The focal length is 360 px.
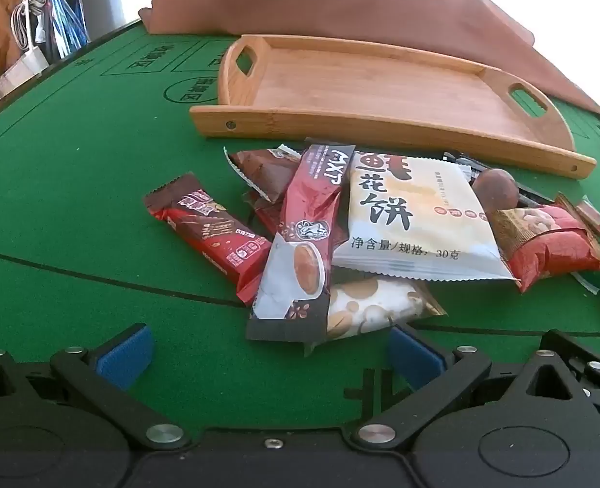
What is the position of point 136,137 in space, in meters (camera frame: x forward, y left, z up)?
(0.285, 0.141, 0.094)

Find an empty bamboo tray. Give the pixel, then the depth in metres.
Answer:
(371, 124), 0.263 metres

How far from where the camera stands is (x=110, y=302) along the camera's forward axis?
0.165 m

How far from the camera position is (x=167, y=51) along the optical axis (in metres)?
0.483

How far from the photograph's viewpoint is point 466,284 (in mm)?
184

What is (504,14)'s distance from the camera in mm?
574

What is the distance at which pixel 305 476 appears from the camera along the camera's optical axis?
5.0cm

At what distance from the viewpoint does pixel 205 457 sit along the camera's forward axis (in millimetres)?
52

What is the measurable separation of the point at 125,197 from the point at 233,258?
0.111 metres

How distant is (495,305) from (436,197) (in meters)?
0.070

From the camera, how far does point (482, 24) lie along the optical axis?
51.0 centimetres

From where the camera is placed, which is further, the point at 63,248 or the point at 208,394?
the point at 63,248

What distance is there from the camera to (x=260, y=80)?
35.4 centimetres

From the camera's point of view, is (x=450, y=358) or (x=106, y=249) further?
(x=106, y=249)

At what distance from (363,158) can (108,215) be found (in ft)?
0.551

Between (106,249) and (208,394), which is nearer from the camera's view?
(208,394)

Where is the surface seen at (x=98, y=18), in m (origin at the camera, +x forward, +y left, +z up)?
(0.989, 0.723, 0.838)

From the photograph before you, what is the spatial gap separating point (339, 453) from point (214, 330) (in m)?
0.114
